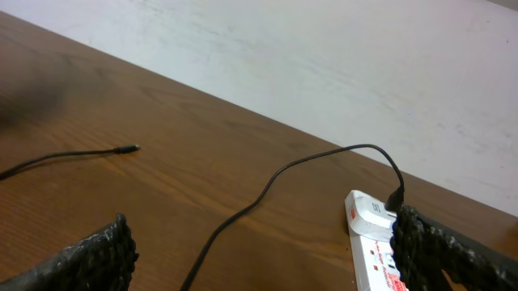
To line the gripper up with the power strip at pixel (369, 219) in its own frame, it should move 14 cm to the right and 15 cm down.
